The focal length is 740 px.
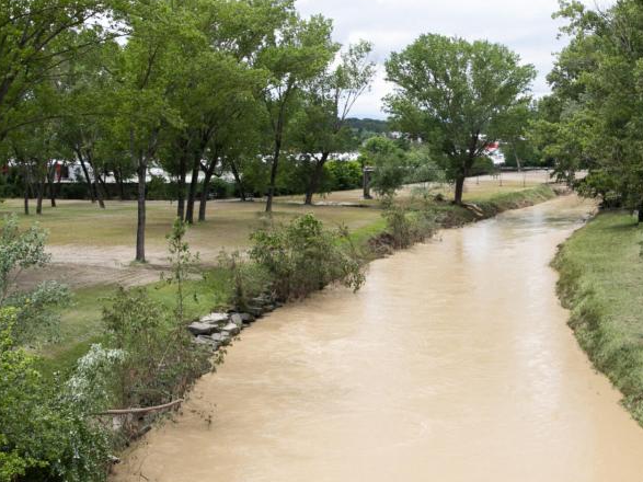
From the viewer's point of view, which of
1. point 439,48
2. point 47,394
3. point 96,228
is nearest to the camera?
point 47,394

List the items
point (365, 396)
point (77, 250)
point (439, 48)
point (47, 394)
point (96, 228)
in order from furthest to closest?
point (439, 48), point (96, 228), point (77, 250), point (365, 396), point (47, 394)

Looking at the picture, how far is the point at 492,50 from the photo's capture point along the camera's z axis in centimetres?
4119

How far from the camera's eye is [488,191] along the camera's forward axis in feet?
172

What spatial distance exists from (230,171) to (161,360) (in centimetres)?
2885

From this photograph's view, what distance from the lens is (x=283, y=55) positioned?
29.1m

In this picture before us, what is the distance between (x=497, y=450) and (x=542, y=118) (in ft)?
92.8

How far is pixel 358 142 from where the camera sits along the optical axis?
4470 centimetres

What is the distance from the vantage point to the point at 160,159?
30.7m

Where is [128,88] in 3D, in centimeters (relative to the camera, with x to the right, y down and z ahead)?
(-481, -391, 1929)

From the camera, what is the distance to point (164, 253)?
22438 mm

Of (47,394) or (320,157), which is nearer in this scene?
(47,394)

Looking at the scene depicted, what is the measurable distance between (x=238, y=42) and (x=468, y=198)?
2176 cm

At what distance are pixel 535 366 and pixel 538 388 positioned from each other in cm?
129

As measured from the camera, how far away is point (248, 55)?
1105 inches

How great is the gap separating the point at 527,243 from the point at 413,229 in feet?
15.8

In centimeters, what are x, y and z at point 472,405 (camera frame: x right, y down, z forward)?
(237, 256, 1144)

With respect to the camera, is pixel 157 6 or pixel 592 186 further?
pixel 592 186

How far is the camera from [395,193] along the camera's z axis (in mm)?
43292

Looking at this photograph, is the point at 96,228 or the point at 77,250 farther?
the point at 96,228

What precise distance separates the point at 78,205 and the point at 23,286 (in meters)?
27.5

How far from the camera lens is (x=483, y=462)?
943 cm

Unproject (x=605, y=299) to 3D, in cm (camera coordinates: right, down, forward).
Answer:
(637, 132, 1597)
